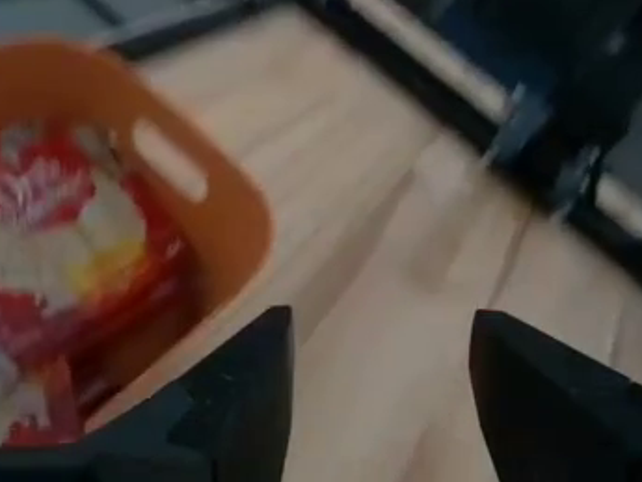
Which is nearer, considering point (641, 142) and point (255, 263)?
point (255, 263)

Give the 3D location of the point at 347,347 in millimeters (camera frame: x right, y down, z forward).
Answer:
(20, 79, 453)

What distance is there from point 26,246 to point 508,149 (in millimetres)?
573

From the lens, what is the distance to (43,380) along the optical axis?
25.7 centimetres

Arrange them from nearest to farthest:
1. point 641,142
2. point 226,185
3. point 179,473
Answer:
point 179,473
point 226,185
point 641,142

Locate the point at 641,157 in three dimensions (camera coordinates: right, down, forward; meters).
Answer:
(1.615, -0.423, 2.985)

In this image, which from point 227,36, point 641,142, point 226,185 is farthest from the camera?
point 641,142

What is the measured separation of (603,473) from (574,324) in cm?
58.7

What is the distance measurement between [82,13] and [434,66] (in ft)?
5.001

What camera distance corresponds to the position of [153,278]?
33.4 centimetres

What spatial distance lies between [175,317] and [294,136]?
0.264 m

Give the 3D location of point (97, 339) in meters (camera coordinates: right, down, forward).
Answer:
(-0.111, 0.049, 0.301)

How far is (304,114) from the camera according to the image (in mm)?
606

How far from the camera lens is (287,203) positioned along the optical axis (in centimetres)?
51.7

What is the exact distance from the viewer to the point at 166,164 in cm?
36.8

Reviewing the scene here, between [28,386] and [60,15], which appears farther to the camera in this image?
[60,15]

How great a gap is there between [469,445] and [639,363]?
0.898ft

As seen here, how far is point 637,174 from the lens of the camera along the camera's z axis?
2.868 metres

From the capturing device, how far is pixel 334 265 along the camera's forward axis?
0.499m

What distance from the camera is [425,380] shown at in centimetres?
46.8

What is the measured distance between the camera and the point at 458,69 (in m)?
0.833

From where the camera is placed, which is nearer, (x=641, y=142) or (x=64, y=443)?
(x=64, y=443)

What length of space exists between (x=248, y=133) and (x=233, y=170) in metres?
0.210
